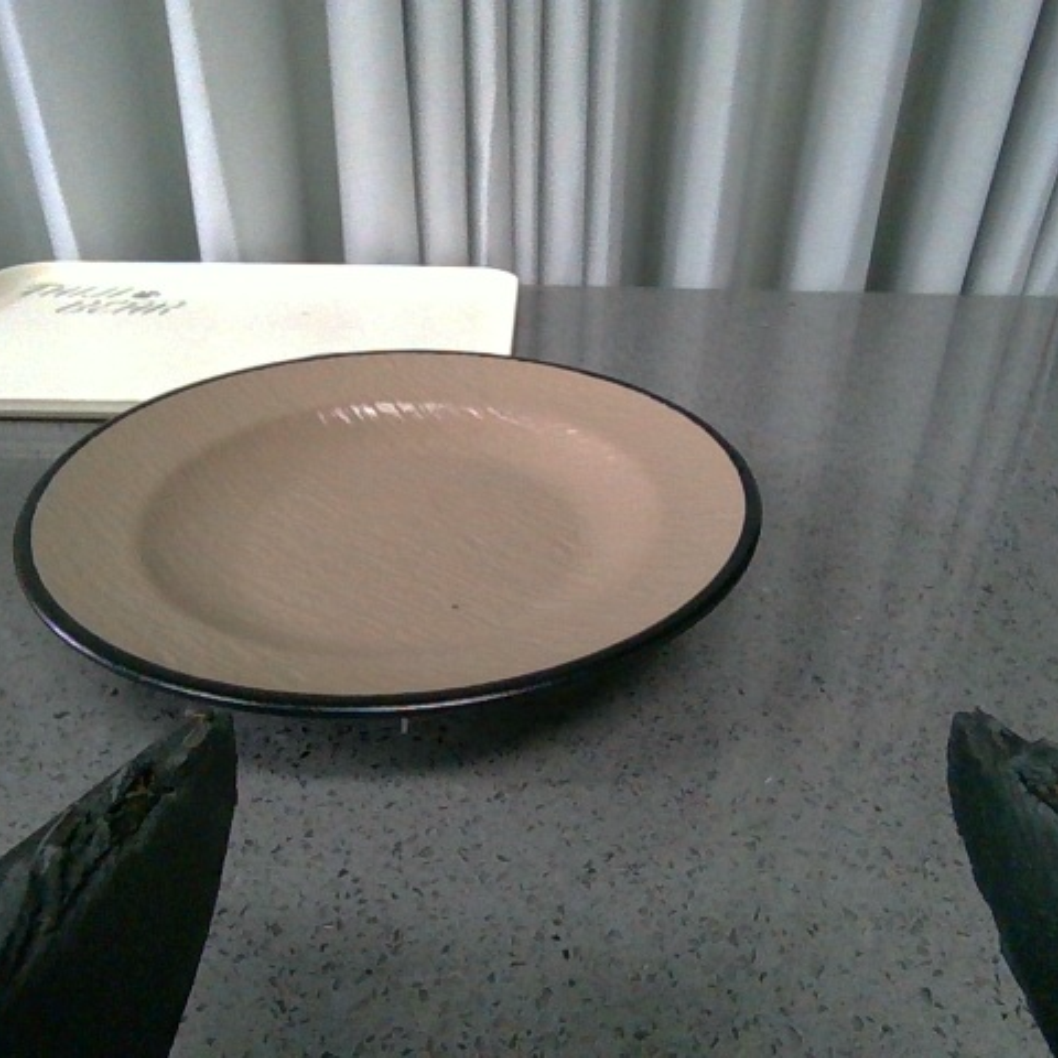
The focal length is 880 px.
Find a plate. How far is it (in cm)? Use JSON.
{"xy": [351, 534], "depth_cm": 31.2}
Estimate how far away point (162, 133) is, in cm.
66.2
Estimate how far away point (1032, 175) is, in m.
0.621
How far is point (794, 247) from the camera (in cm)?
68.4
